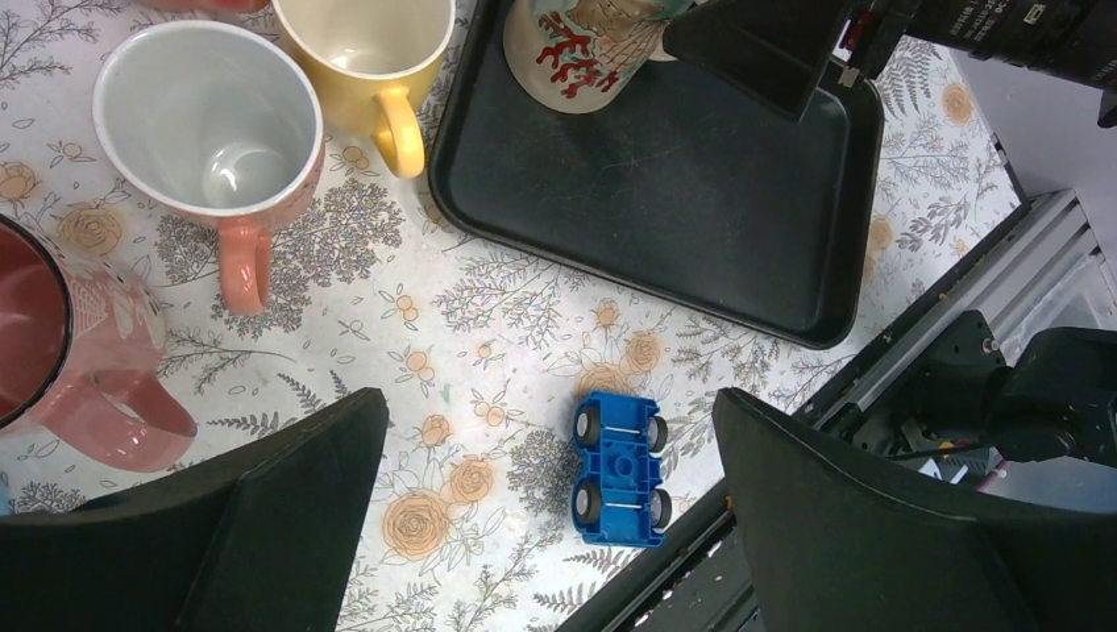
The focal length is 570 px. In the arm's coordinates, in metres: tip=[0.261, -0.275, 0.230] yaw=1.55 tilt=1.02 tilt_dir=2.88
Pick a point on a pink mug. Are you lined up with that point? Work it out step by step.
Pink mug: pixel (83, 329)
Spot straight below the gripper: (429, 386)
Gap right in the image: about -0.140 m
Gap up in the image: about 0.020 m
Image right, in the arm's axes = (cos(yaw), sin(yaw)) = (cos(1.55), sin(1.55)) = (0.021, 1.000)
Image up, in the arm's axes = (-sin(yaw), cos(yaw)) = (-1.000, 0.021)
Move = gap right * image right + gap up * image up = -0.140 * (0.021, 1.000) + 0.020 * (-1.000, 0.021) = (-0.023, -0.140) m
Goal = tip + move = (0.261, -0.275) + (-0.023, -0.140) = (0.238, -0.415) m
Length of the move = sqrt((-0.023)^2 + (-0.140)^2) = 0.142 m
Lined up (within 0.02 m)? 0.142 >= 0.02, so no
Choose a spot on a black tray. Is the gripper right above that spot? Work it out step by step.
Black tray: pixel (688, 196)
Spot straight below the gripper: (429, 386)
Gap right in the image: about 0.186 m
Gap up in the image: about 0.142 m
Image right, in the arm's axes = (cos(yaw), sin(yaw)) = (cos(1.55), sin(1.55)) = (0.021, 1.000)
Image up, in the arm's axes = (-sin(yaw), cos(yaw)) = (-1.000, 0.021)
Move = gap right * image right + gap up * image up = 0.186 * (0.021, 1.000) + 0.142 * (-1.000, 0.021) = (-0.138, 0.189) m
Goal = tip + move = (0.261, -0.275) + (-0.138, 0.189) = (0.123, -0.086) m
Length of the move = sqrt((-0.138)^2 + 0.189^2) = 0.234 m
Lined up (within 0.02 m)? 0.234 >= 0.02, so no
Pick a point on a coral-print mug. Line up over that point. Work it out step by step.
Coral-print mug: pixel (580, 42)
Spot straight below the gripper: (429, 386)
Gap right in the image: about 0.073 m
Gap up in the image: about 0.205 m
Image right, in the arm's axes = (cos(yaw), sin(yaw)) = (cos(1.55), sin(1.55)) = (0.021, 1.000)
Image up, in the arm's axes = (-sin(yaw), cos(yaw)) = (-1.000, 0.021)
Move = gap right * image right + gap up * image up = 0.073 * (0.021, 1.000) + 0.205 * (-1.000, 0.021) = (-0.203, 0.077) m
Goal = tip + move = (0.261, -0.275) + (-0.203, 0.077) = (0.058, -0.198) m
Length of the move = sqrt((-0.203)^2 + 0.077^2) = 0.217 m
Lined up before the move (within 0.02 m)? 0.217 >= 0.02, so no
